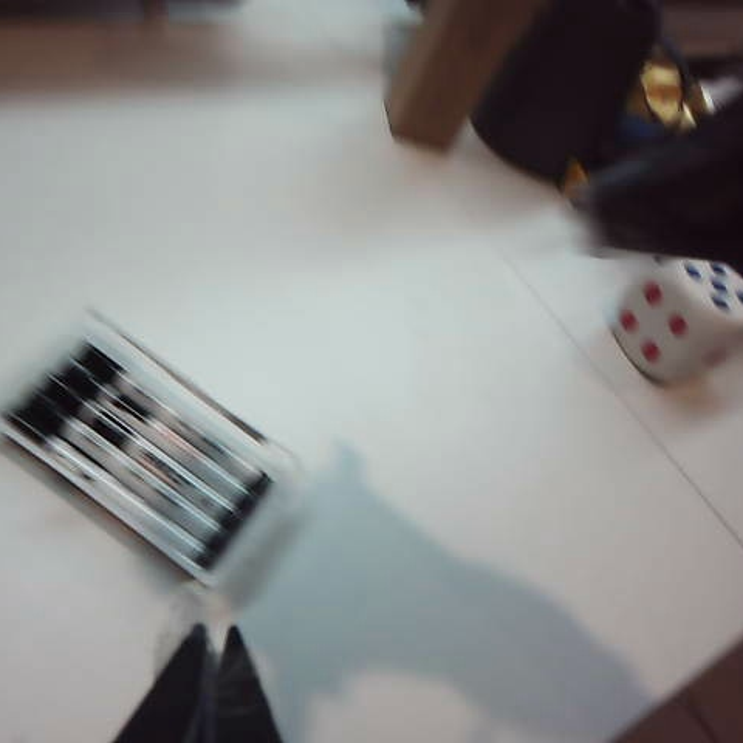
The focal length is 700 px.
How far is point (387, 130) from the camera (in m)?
0.699
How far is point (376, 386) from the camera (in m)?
0.512
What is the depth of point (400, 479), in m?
0.473
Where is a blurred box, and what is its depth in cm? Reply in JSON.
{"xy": [271, 458], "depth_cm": 44.2}
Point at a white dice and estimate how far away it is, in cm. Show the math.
Location: (684, 318)
Edge pixels: (646, 265), (715, 357)
Span in the image = √((715 − 646)² + (357 − 265)²) = 115 px
Physical span ≈ 9.5 cm
Distance = focal length × physical span ÷ span in the image = 700 × 9.5 ÷ 115 = 57.8 cm
